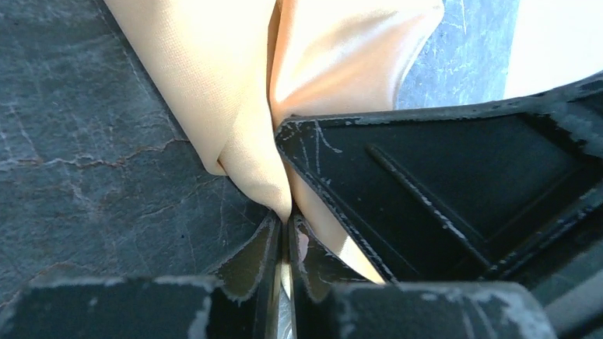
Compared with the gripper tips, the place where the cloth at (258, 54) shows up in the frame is higher.
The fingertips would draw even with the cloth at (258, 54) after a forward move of 2.6 cm.
